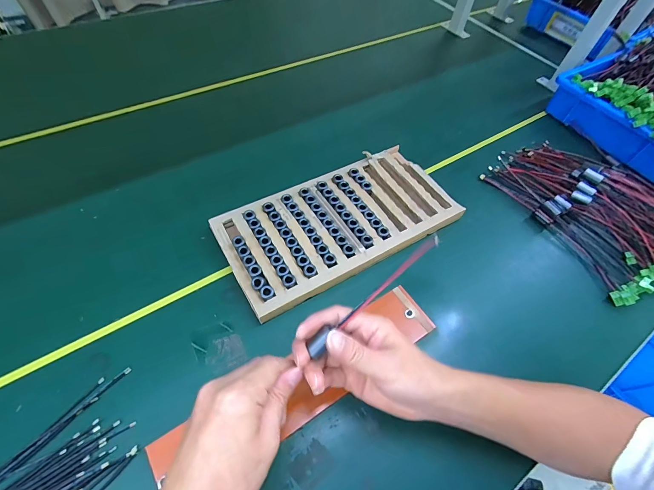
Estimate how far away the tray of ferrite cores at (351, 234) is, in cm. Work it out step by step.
Edge pixels: (233, 274), (429, 175)
Real size ≈ 33.4 cm
Size in the image = √((429 - 233)² + (274 - 175)²) = 220 px
Focal length ≈ 330 px
Depth = focal length × real size / size in the image = 330 × 33.4 / 220 = 50.1 cm
